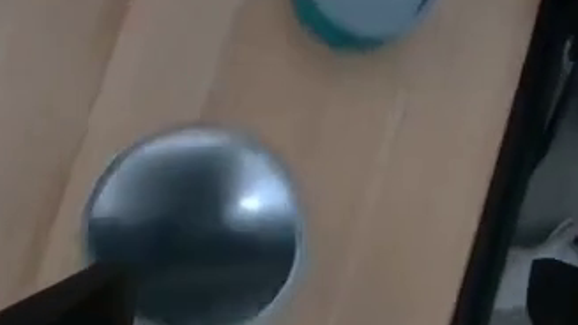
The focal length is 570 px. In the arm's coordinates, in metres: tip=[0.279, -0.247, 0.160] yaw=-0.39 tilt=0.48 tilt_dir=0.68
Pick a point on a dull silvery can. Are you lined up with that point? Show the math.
Dull silvery can: at (193, 232)
Where the gripper would land: (270, 265)
Offset right in the image ≈ -0.023 m
Offset up in the image ≈ 0.010 m
Image right, in the arm's axes = (cos(yaw), sin(yaw)) = (cos(-0.39), sin(-0.39)) = (0.925, -0.380)
Image up, in the arm's axes = (-sin(yaw), cos(yaw)) = (0.380, 0.925)
Move = offset right × image right + offset up × image up = -0.023 × (0.925, -0.380) + 0.010 × (0.380, 0.925) = (-0.017, 0.018) m
New position = tip + move = (0.279, -0.247) + (-0.017, 0.018) = (0.262, -0.229) m
Length of the move = √((-0.017)² + 0.018²) = 0.025 m
Lined up (within 0.02 m)? 0.025 ≥ 0.02, so no
